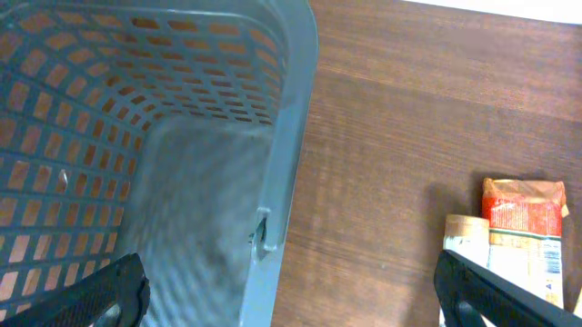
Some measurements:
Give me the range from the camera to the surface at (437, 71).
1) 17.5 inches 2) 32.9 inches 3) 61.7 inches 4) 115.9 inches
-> 1
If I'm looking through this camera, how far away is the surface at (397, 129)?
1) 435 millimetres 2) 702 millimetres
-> 1
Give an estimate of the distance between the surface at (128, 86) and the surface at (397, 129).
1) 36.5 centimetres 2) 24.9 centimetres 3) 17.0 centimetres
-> 1
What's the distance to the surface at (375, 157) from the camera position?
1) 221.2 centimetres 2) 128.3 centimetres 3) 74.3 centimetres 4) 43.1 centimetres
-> 4
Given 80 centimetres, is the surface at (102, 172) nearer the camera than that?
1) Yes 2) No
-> 1
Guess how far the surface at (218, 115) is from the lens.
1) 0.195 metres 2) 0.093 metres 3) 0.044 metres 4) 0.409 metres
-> 4
